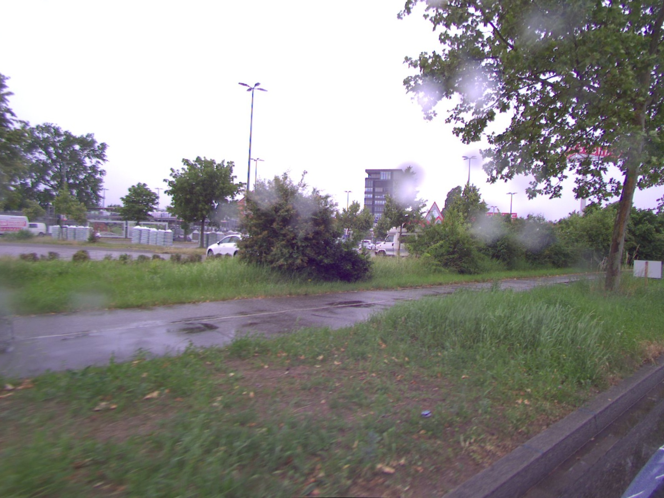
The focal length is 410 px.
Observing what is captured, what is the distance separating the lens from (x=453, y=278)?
15711mm

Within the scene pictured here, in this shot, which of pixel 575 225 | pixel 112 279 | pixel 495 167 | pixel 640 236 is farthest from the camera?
pixel 640 236

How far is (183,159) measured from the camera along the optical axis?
32.3m

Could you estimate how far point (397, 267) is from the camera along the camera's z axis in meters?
16.1

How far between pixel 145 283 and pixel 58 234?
35159 mm

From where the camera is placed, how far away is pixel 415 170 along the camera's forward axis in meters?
27.6

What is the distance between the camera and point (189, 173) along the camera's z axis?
103ft

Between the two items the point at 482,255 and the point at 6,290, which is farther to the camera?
the point at 482,255

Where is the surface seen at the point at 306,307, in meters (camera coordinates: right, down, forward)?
(-0.54, 1.22, 9.02)

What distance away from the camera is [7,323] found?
694cm

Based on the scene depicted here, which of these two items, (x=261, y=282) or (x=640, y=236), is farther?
(x=640, y=236)

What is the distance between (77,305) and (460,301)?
23.2ft

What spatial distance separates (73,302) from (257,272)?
16.6ft

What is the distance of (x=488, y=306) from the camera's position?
590cm

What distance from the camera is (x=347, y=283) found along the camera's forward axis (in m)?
13.3

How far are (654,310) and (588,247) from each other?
20.1m

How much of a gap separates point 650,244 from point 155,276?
36066 mm

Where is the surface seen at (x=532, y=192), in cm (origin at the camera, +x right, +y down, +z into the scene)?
(672, -181, 1364)

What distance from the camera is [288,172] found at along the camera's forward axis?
46.5ft

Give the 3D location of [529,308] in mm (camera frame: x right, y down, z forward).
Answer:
(2665, 766, 5516)

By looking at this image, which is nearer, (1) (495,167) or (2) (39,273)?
(2) (39,273)

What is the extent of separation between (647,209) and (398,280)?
3015 centimetres

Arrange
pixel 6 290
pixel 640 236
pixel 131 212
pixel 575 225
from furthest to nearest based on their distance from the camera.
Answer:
pixel 131 212 > pixel 640 236 > pixel 575 225 > pixel 6 290
